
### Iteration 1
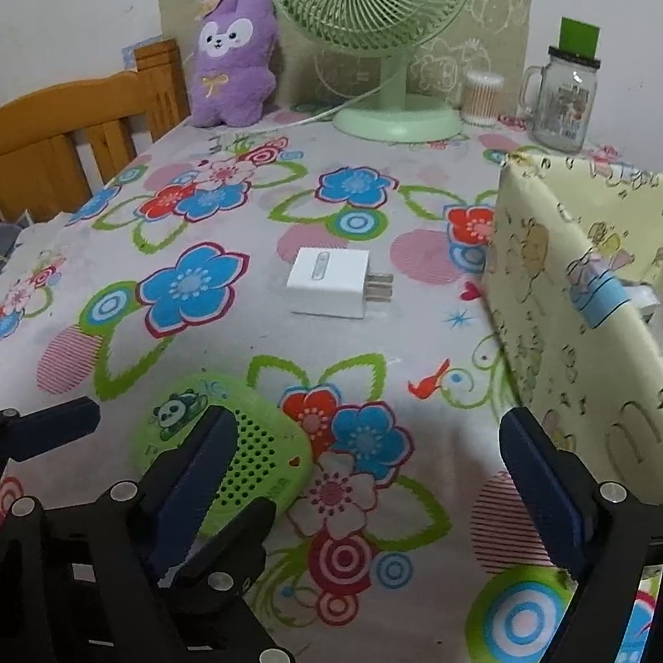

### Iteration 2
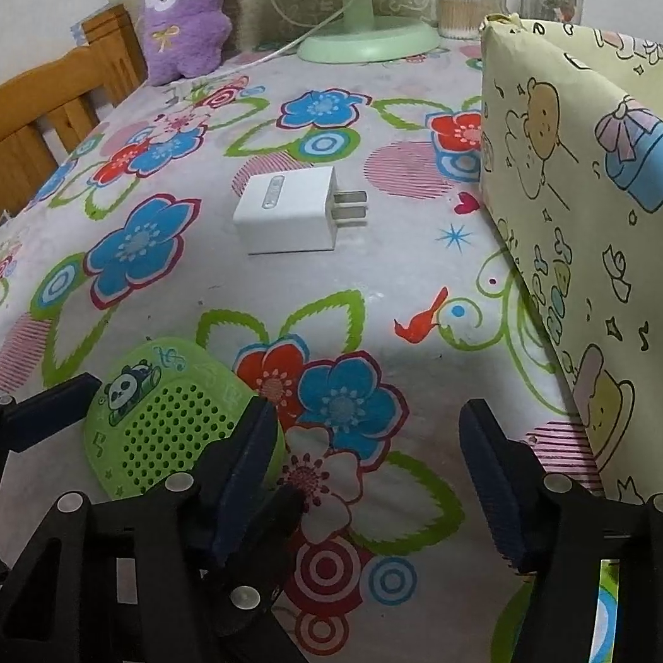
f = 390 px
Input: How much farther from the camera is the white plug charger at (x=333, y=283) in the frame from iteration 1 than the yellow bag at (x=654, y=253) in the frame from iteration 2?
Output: 15.3cm
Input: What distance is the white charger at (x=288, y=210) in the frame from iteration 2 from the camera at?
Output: about 16.8cm
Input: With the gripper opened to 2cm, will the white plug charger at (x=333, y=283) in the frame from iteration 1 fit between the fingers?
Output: no
